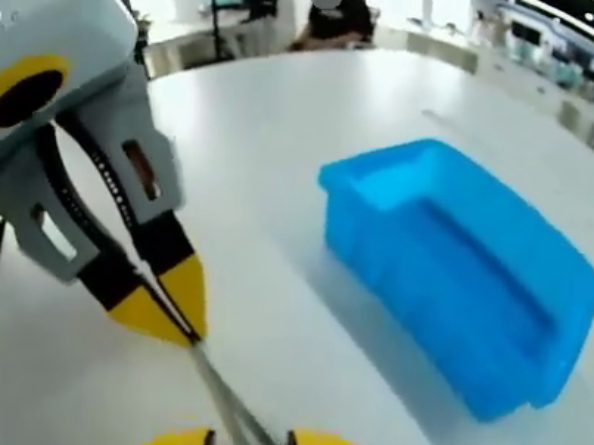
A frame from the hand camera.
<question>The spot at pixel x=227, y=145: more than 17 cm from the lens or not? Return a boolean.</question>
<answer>true</answer>
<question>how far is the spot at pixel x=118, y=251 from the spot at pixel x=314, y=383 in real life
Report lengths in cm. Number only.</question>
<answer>11.2</answer>
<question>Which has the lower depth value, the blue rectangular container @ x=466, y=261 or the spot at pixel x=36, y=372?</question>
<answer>spot at pixel x=36, y=372</answer>
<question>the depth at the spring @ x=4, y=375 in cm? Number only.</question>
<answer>not in this picture</answer>
